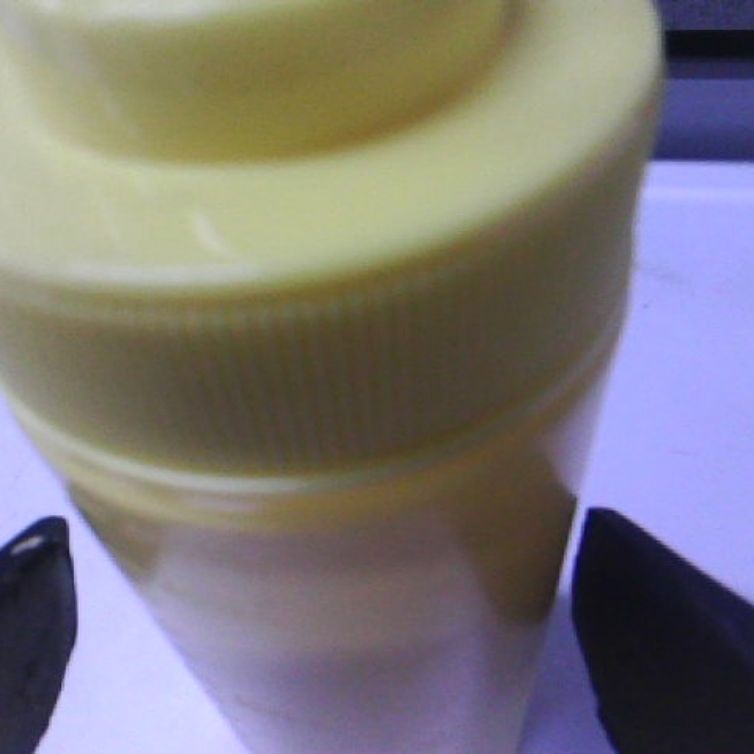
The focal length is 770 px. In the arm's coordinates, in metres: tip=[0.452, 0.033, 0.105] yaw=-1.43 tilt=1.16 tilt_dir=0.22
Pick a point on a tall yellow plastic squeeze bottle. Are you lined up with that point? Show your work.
Tall yellow plastic squeeze bottle: pixel (283, 259)
Spot straight below the gripper: (340, 569)
Gap right in the picture ≈ 0.007 m, ignoring height (the point only appears left of the landing spot because of the viewpoint)
Gap up in the picture ≈ -0.001 m
Picture right, in the arm's axes = (cos(yaw), sin(yaw)) = (cos(-1.43), sin(-1.43)) = (0.140, -0.990)
Picture up, in the arm's axes = (-sin(yaw), cos(yaw)) = (0.990, 0.140)
Move = gap right × picture right + gap up × picture up = 0.007 × (0.140, -0.990) + (-0.001) × (0.990, 0.140) = (0.000, -0.007) m
New position = tip + move = (0.452, 0.033) + (0.000, -0.007) = (0.452, 0.026) m
Distance to move = √(0.000² + (-0.007)²) = 0.007 m
Lined up (within 0.02 m)? 0.007 < 0.02, so yes
